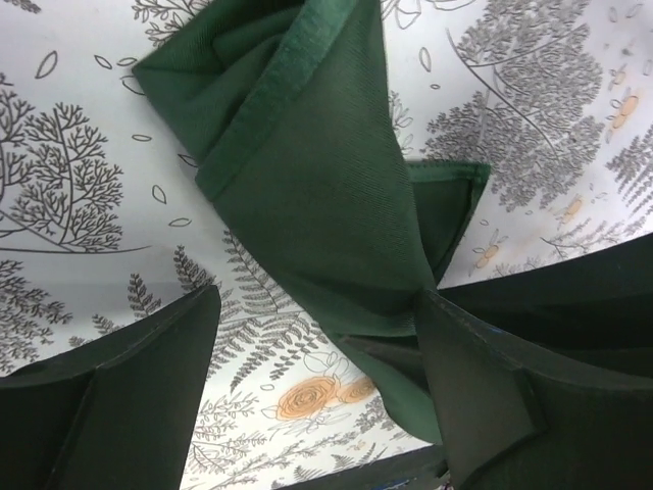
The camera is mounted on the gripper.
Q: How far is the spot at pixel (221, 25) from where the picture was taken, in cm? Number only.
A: 9.9
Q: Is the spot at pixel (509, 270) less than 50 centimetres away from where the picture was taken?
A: yes
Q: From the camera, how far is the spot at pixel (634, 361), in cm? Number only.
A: 11.3
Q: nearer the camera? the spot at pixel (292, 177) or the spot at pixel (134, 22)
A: spot at pixel (134, 22)
